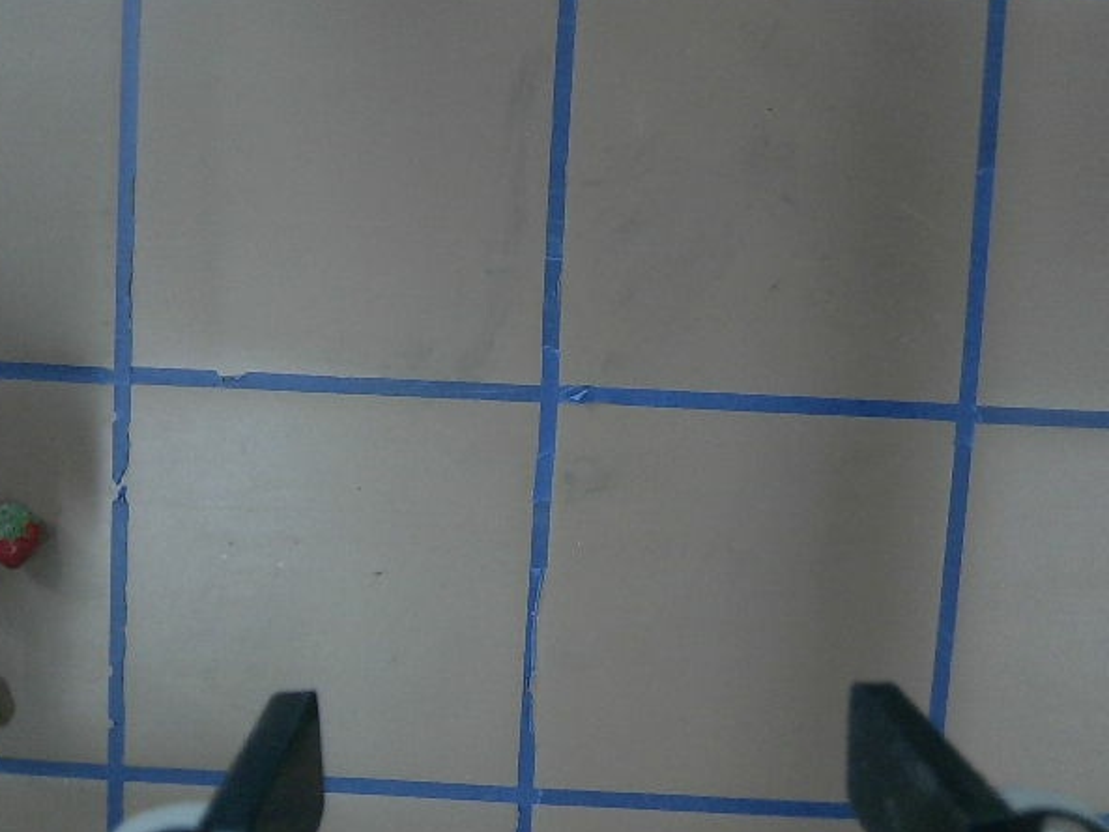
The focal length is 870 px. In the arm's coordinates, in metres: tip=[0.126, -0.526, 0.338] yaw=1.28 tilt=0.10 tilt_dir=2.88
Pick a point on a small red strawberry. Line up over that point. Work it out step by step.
Small red strawberry: pixel (10, 531)
Going straight down, the gripper lands at: (544, 491)
Offset right in the picture ≈ -0.298 m
Offset up in the picture ≈ -0.013 m
Picture right, in the arm's axes = (cos(yaw), sin(yaw)) = (cos(1.28), sin(1.28)) = (0.287, 0.958)
Picture up, in the arm's axes = (-sin(yaw), cos(yaw)) = (-0.958, 0.287)
Move = offset right × picture right + offset up × picture up = -0.298 × (0.287, 0.958) + (-0.013) × (-0.958, 0.287) = (-0.073, -0.289) m
Target = tip + move = (0.126, -0.526) + (-0.073, -0.289) = (0.053, -0.815) m
Distance to move = √((-0.073)² + (-0.289)²) = 0.298 m
Lined up before the move (within 0.02 m)? 0.298 ≥ 0.02, so no
